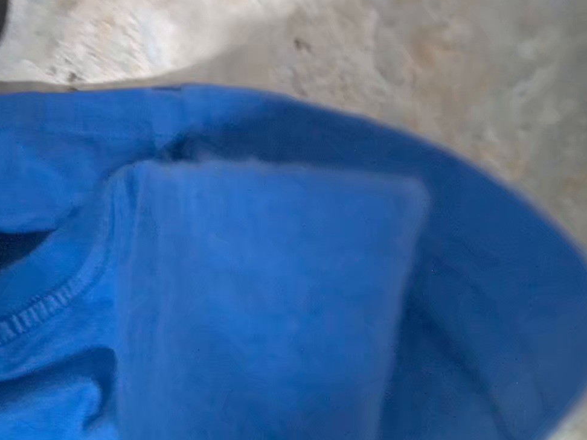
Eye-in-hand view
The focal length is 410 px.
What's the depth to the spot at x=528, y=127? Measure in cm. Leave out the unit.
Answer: 13.4
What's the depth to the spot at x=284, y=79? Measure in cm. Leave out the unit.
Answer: 14.1
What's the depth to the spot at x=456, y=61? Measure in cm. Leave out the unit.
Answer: 13.5
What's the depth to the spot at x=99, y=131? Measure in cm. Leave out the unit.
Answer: 13.7
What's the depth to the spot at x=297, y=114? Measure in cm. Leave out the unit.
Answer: 13.1
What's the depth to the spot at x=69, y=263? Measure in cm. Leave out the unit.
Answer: 12.9
